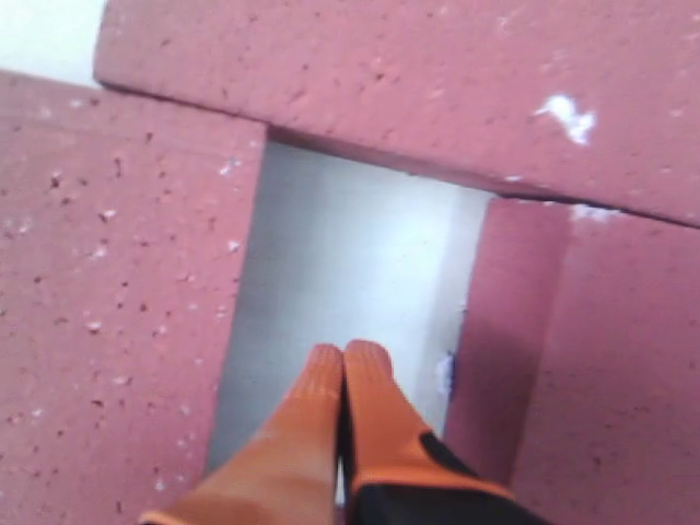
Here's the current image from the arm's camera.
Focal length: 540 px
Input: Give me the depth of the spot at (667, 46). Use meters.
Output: 0.152
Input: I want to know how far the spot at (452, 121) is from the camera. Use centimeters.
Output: 13.8
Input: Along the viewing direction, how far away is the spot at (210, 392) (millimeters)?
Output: 130
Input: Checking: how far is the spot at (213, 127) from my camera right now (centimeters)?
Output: 12.2
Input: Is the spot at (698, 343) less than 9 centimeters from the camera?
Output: No.
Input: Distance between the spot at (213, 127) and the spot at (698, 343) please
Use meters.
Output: 0.158
